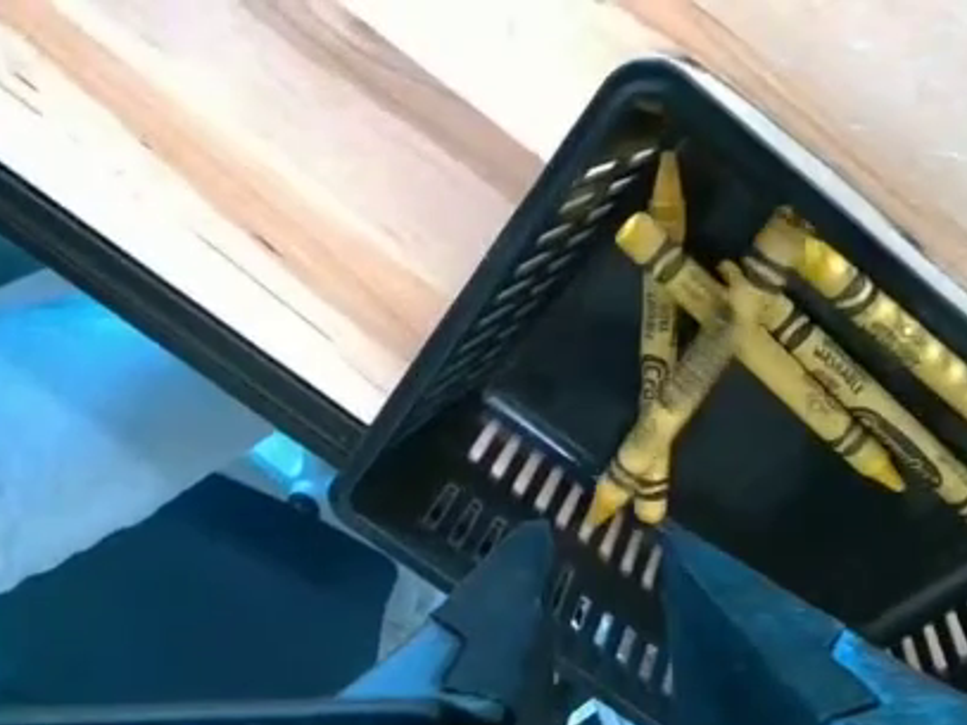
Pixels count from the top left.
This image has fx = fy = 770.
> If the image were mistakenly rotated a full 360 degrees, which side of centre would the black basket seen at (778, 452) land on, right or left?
Right.
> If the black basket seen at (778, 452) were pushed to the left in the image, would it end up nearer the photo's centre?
Yes.
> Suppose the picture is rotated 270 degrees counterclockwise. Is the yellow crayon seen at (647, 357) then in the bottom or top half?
Bottom.
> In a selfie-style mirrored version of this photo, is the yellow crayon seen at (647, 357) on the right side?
No.
